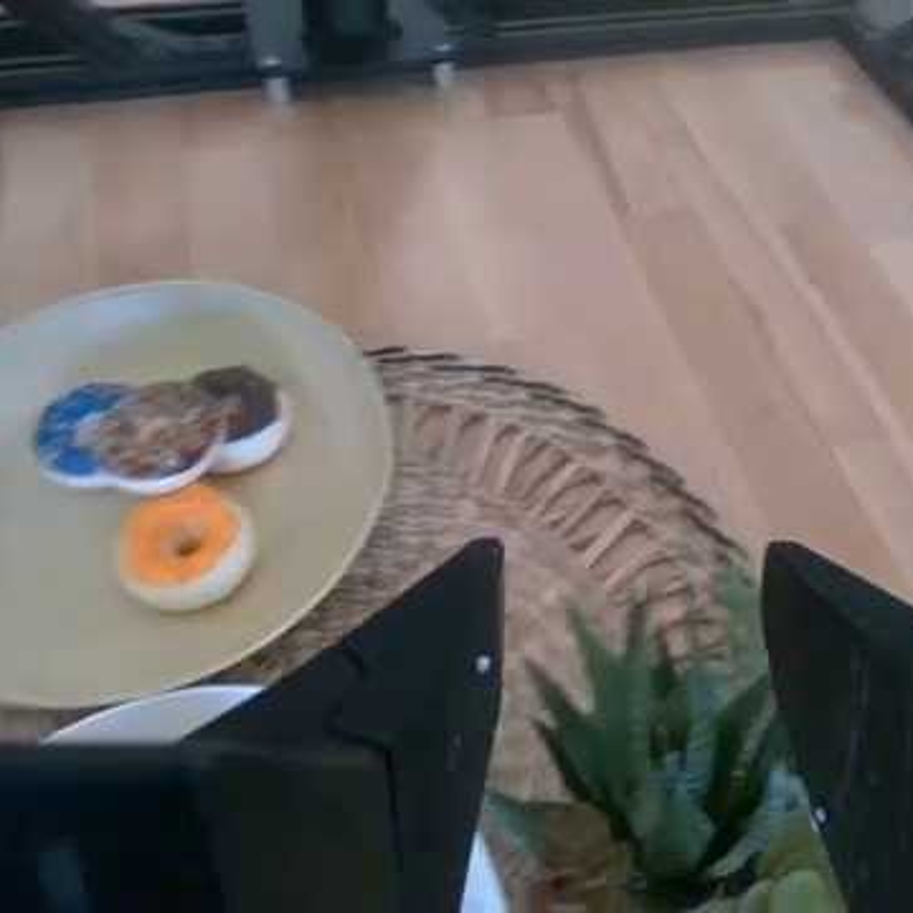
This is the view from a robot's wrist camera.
**Question:** To line up with the green sprig at (655, 759), should the gripper head left or head right?
a) right b) left
**Answer:** a) right

**Question:** Is the green sprig at (655, 759) at a larger or smaller distance from the camera than the orange donut at (178, 549)? Select farther or closer.
a) farther b) closer
**Answer:** b) closer

**Question:** The green sprig at (655, 759) is fixed in place; which horizontal direction should the orange donut at (178, 549) be shifted to reach it?
a) right b) left
**Answer:** a) right

**Question:** Which way does the orange donut at (178, 549) have to go in the picture to reach the green sprig at (655, 759)? Up or down?
a) up b) down
**Answer:** b) down

